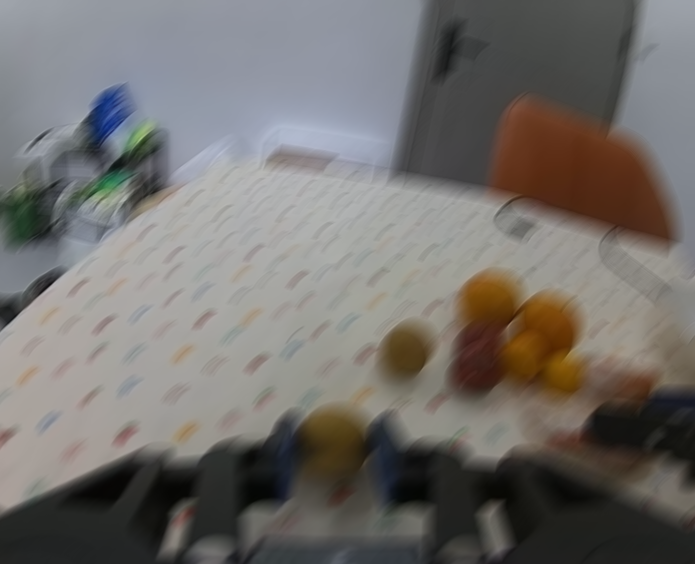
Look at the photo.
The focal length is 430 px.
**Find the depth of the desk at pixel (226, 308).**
24 centimeters.

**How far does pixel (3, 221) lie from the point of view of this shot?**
I'd say 187 centimeters.

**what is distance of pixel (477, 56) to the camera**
The camera is 148 centimeters from pixel (477, 56).

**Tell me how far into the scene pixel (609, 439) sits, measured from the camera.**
15 centimeters or so.

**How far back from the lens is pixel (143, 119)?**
I'd estimate 167 centimeters.

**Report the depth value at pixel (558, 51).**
Estimated at 143 centimeters.

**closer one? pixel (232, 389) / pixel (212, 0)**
It looks like pixel (232, 389) is nearer.

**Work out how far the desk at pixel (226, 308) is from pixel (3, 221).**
approx 254 centimeters

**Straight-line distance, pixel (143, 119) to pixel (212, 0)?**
roughly 61 centimeters

